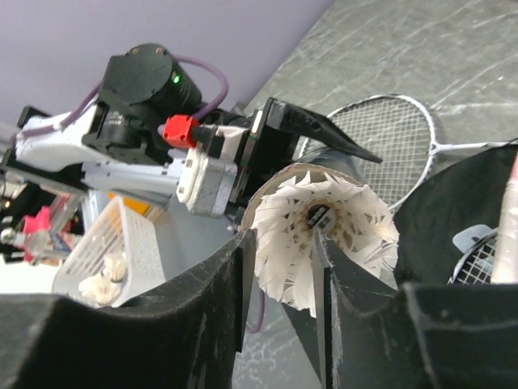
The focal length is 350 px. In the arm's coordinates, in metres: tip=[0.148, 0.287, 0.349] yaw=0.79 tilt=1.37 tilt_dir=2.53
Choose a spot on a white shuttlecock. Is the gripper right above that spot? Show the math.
White shuttlecock: pixel (333, 204)
Where the gripper would land: (479, 311)
Gap right in the picture ≈ 0.011 m (measured in the arm's xy plane; from this camera angle, the point appears left of the landing spot)
Gap up in the picture ≈ 0.020 m
Picture right, in the arm's axes = (cos(yaw), sin(yaw)) = (cos(0.79), sin(0.79)) = (0.704, 0.710)
Picture up, in the arm's axes = (-sin(yaw), cos(yaw)) = (-0.710, 0.704)
Move = gap right × picture right + gap up × picture up = 0.011 × (0.704, 0.710) + 0.020 × (-0.710, 0.704) = (-0.006, 0.022) m
Target = tip + move = (0.148, 0.287) + (-0.006, 0.022) = (0.142, 0.309) m
Length of the move = √((-0.006)² + 0.022²) = 0.023 m
Lined up (within 0.02 m)? 0.023 ≥ 0.02, so no
